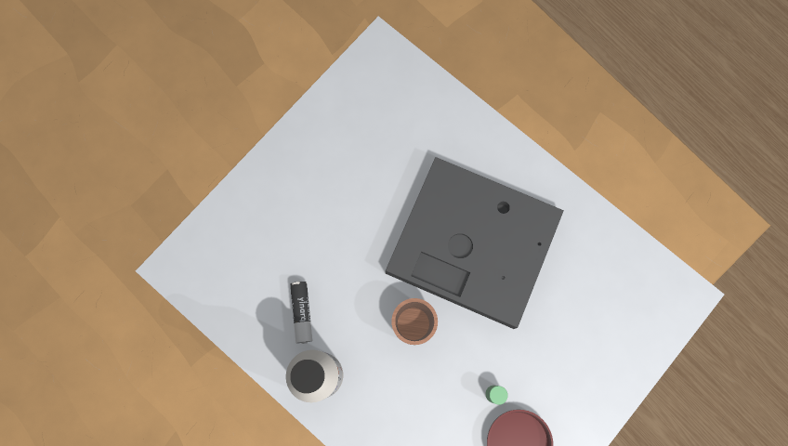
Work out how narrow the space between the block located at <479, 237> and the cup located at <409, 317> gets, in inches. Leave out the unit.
0.6
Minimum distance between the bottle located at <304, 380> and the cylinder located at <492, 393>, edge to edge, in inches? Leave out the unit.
6.1
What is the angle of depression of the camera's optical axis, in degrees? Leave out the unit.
78
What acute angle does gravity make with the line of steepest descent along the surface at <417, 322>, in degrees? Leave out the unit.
90
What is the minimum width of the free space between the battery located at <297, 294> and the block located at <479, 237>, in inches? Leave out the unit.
3.4
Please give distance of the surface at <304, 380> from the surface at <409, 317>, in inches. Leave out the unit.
7.0
